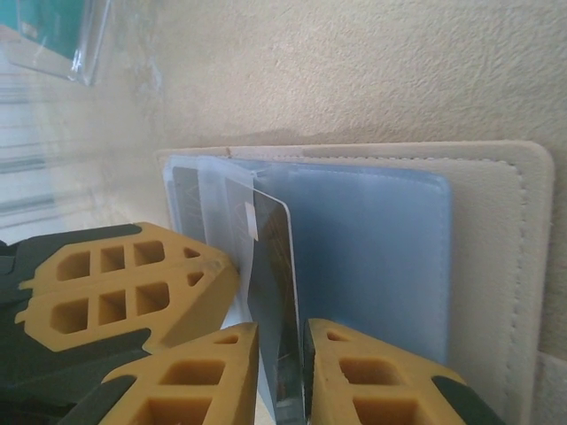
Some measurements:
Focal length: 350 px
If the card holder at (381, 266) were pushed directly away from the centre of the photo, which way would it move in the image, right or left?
right
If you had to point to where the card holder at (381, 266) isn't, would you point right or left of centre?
left
